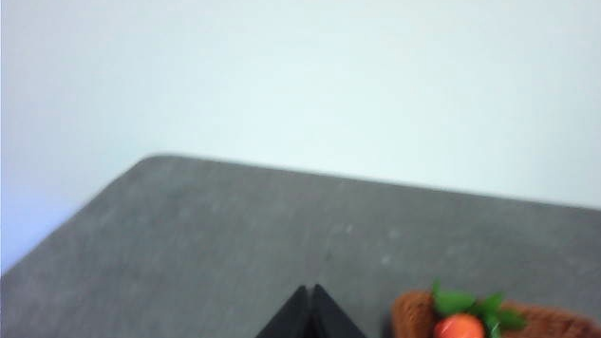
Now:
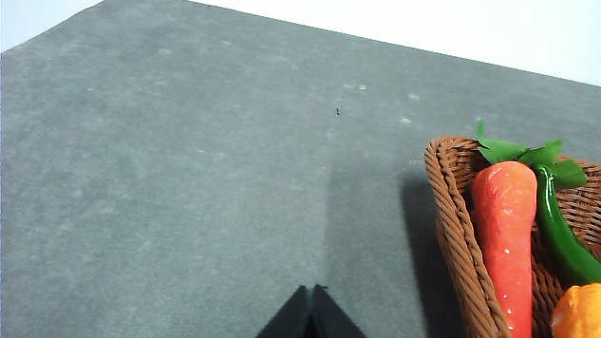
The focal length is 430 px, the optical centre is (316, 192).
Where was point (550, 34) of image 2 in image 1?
[509, 166]
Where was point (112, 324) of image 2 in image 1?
out of view
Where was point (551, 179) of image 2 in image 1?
[496, 326]
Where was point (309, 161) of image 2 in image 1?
hidden
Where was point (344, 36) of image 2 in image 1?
[333, 178]
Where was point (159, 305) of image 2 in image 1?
out of view
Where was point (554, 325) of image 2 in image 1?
out of view
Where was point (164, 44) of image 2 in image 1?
[183, 205]
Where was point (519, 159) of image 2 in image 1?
[469, 310]
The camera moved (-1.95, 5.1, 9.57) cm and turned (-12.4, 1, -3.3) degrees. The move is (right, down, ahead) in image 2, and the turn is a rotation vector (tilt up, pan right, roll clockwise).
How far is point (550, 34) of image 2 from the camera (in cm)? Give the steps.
Same point in image 1: (509, 166)
Lens distortion: small
Corrected for the turn = (509, 166) rotated by (12.4, -1, 3.3) degrees = (510, 82)
Disparity in y = 82 - 34 = 48 px
Pixels from centre = 82 - 192 = -110 px
Depth = (focal length * move down - pixels from centre * move ahead) / disparity = (430 * 5.1 - (-110) * 9.57) / 48 = (2193 - (-1052.7)) / 48 = 3245.7 / 48 = 67.6 cm
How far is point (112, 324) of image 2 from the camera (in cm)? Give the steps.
Same point in image 1: out of view, so can't triangulate
Depth by eye ~ 22.5 cm
